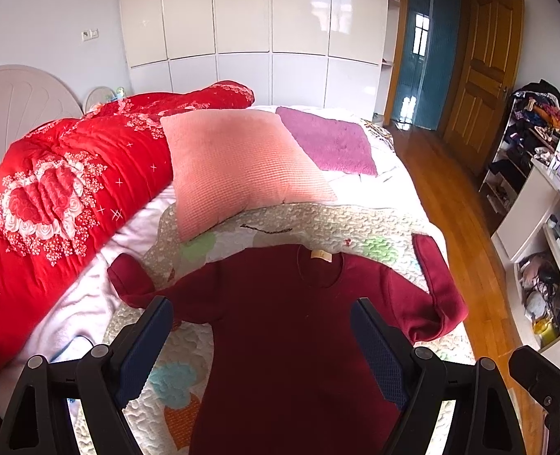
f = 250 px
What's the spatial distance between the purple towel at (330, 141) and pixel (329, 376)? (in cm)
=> 75.5
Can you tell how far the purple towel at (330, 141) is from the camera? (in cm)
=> 86.2
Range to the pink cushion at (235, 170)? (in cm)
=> 55.0
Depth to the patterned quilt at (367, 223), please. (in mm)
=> 624
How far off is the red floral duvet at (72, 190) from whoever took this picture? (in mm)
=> 430
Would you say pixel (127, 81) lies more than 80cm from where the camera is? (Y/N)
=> Y
